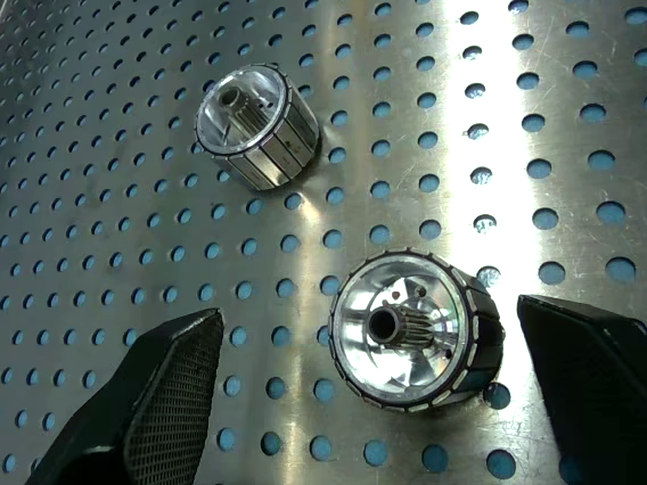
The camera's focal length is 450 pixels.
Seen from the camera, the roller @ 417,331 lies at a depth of 4.0 inches.
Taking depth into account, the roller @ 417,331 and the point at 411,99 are 3.4 inches apart.
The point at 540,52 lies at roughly 5.5 inches from the camera.
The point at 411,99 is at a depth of 6.0 inches.
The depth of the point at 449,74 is 5.9 inches.
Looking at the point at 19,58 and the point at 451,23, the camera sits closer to the point at 451,23.
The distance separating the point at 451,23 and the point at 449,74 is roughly 0.9 inches.
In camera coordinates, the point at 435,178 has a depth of 5.5 inches.
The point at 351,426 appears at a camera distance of 4.7 inches.
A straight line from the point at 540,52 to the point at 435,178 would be 2.0 inches long.
